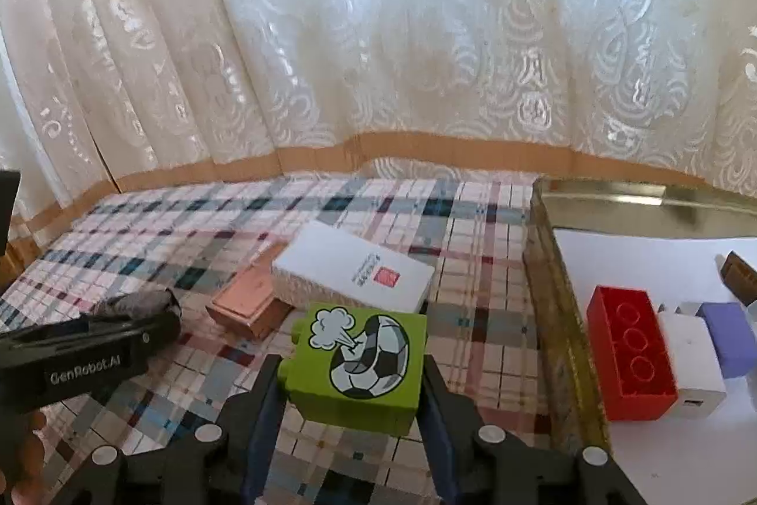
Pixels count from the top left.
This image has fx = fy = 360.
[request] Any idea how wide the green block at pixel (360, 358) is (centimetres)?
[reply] 3.9 cm
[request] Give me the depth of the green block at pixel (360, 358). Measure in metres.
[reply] 0.102 m
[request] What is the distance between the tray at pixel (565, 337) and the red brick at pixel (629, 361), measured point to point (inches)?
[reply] 1.4 in
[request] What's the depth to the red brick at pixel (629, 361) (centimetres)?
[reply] 11.2 cm
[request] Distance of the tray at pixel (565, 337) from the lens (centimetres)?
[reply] 11.8 cm
